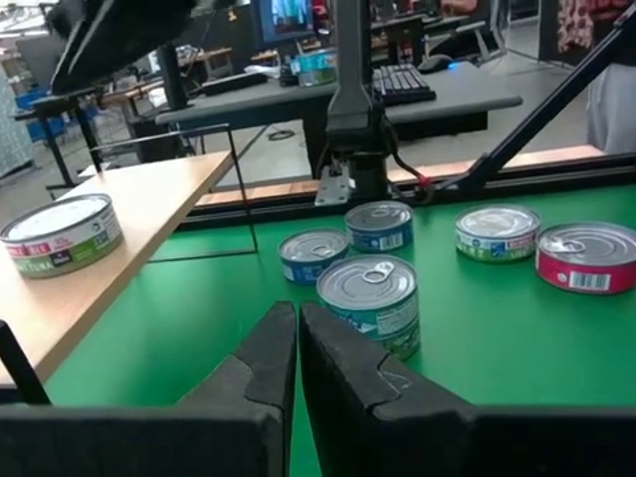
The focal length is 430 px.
1. Suppose the silver-topped can @ <591, 252> is to be moved into the blue-labelled can @ <367, 285>'s column of the photo. Is the needed shift toward the left?
yes
2. To slide the blue-labelled can @ <367, 285> toward the silver-topped can @ <591, 252>, which way do I push it, left or right, from the camera's view?
right
